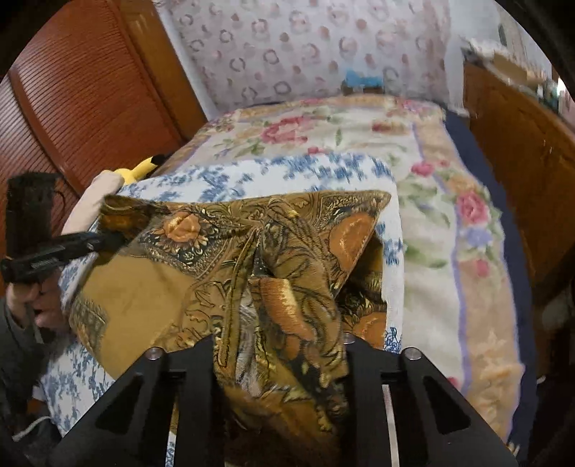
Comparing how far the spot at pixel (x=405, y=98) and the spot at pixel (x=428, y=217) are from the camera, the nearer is the spot at pixel (x=428, y=217).
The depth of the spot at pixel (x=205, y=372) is 6.2 centimeters.
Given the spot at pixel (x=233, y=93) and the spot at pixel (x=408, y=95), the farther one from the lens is the spot at pixel (x=233, y=93).
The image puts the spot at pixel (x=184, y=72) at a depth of 153.7 centimeters.
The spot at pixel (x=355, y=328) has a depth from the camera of 11.5 centimeters.
